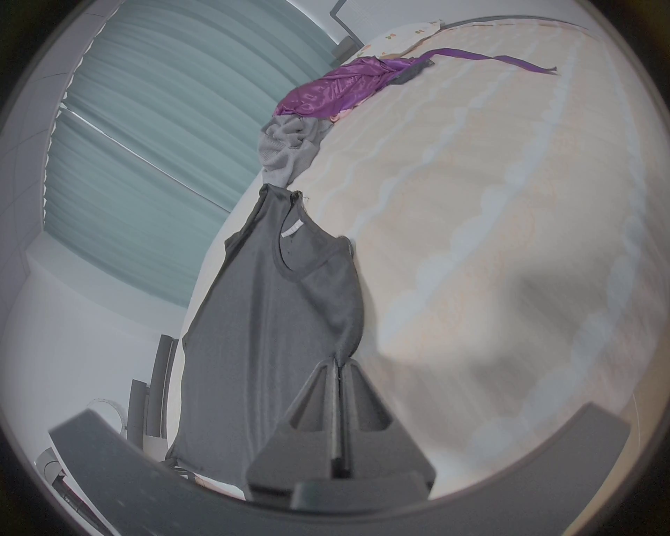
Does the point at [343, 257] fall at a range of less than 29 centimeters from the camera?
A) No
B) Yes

B

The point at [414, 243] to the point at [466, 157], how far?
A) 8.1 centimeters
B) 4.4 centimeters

A

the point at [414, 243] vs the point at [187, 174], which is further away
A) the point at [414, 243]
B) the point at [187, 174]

B

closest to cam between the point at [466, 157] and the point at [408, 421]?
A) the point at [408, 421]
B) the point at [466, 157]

A

